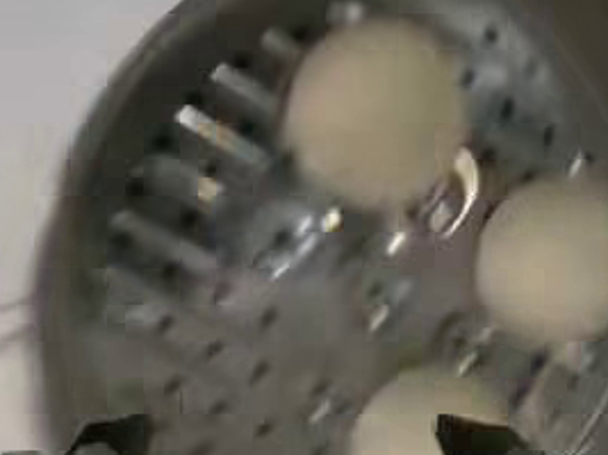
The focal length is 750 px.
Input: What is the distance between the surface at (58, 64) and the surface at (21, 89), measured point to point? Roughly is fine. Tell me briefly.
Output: approx 1 inch
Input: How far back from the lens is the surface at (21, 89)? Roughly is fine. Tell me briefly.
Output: 17 inches from the camera.
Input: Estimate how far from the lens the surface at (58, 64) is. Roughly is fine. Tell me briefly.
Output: The surface at (58, 64) sits about 17 inches away.
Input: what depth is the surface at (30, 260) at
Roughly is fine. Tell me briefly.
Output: 18 inches from the camera.
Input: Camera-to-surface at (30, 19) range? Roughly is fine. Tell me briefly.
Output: Depth: 17 inches.
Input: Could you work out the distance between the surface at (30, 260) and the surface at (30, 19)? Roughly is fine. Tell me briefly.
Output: Straight line: 6 inches.
